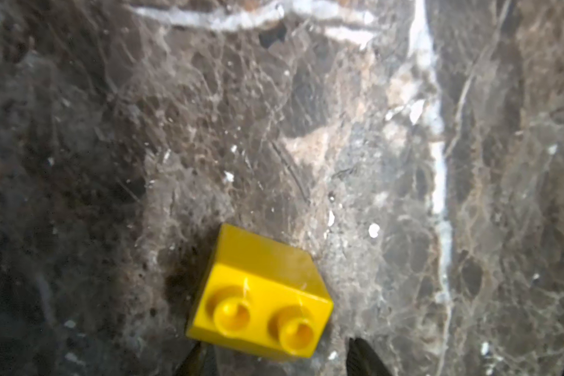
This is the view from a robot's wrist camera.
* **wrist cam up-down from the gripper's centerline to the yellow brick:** 32 mm up
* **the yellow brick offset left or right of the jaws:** 4 mm to the left
